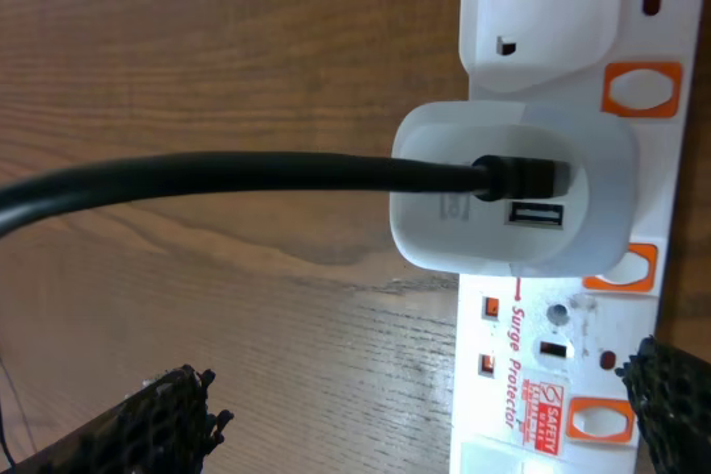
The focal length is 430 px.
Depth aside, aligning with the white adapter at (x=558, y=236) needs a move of 4.0 cm to the right and 2.6 cm up.
